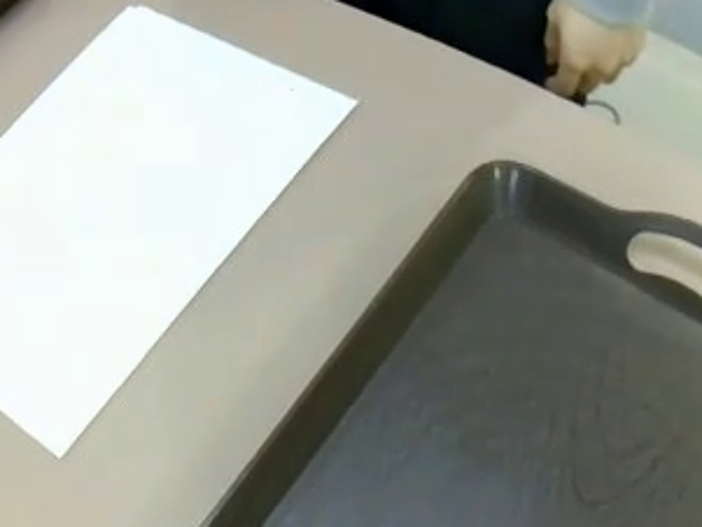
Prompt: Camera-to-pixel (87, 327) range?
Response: 49.9 cm

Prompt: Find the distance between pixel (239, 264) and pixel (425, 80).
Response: 18.7 cm

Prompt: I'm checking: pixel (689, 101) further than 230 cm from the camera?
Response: Nope

